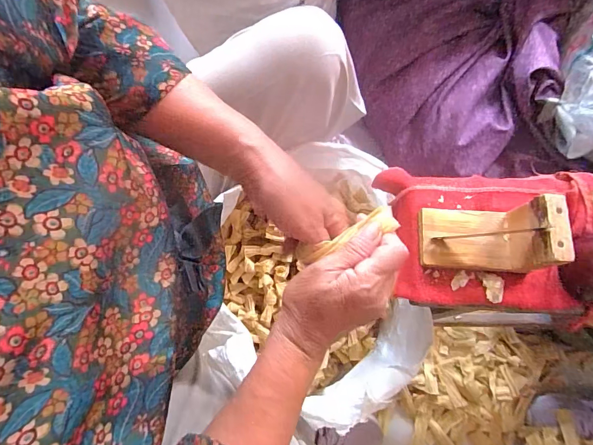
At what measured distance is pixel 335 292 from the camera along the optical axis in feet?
0.914

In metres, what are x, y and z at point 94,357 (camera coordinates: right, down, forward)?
(-0.114, 0.076, 0.211)

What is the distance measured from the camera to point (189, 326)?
355 mm

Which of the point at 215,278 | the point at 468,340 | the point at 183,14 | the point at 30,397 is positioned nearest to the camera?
the point at 30,397

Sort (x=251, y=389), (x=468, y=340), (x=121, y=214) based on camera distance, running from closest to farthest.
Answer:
(x=121, y=214) < (x=251, y=389) < (x=468, y=340)

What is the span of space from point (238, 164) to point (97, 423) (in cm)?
19.7

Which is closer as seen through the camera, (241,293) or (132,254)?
(132,254)

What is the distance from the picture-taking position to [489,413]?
2.386ft

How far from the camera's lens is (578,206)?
1.284 feet

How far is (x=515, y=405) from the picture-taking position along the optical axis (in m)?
0.726

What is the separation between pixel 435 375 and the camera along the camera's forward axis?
2.441ft

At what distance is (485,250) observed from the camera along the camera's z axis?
379 mm

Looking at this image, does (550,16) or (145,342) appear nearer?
(145,342)

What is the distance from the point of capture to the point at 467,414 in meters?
0.729

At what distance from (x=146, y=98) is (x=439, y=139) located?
54.9 cm

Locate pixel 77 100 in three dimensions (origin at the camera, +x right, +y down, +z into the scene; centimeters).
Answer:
(-11.2, -6.2, 19.0)

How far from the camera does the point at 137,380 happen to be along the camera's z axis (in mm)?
239

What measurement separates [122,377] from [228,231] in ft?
1.218

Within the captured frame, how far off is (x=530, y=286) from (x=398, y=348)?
22.1cm

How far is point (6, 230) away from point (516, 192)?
1.441 feet

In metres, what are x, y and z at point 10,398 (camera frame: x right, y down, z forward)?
(-0.130, 0.080, 0.169)

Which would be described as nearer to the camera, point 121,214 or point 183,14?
point 121,214

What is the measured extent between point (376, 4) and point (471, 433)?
910 mm
